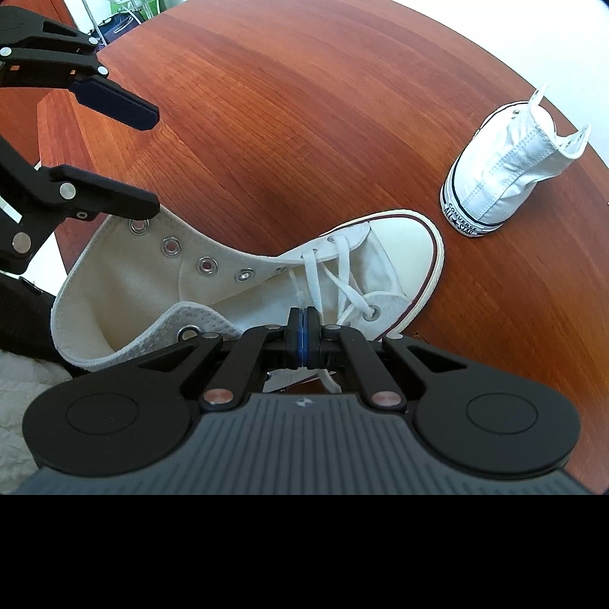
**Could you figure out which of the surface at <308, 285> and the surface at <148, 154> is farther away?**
the surface at <148, 154>

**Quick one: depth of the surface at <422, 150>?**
approximately 25.0cm

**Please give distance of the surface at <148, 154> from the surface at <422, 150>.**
approximately 27.8cm

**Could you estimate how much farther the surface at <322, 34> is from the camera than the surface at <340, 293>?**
approximately 16.1cm

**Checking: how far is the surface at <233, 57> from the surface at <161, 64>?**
approximately 11.6cm

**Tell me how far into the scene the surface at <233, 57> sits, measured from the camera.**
approximately 31.1cm

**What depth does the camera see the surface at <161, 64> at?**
approximately 32.0cm

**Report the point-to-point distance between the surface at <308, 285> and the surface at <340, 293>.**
approximately 1.9cm

